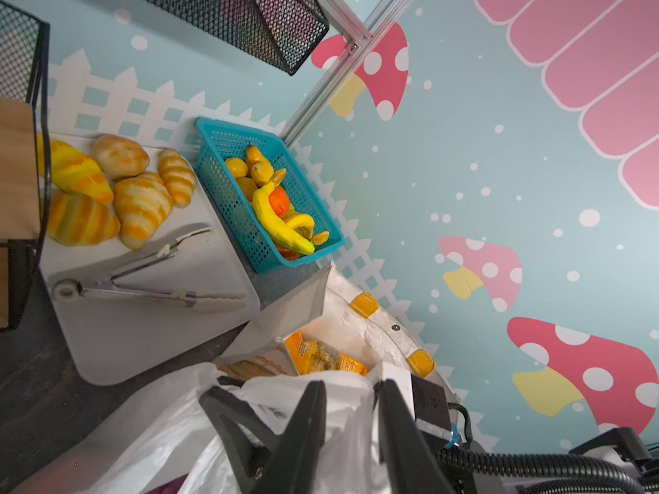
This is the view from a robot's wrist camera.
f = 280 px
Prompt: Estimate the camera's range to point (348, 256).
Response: about 77.0cm

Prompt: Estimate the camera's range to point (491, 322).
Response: about 60.0cm

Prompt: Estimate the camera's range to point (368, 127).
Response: about 68.1cm

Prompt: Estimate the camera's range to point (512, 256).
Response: about 55.7cm

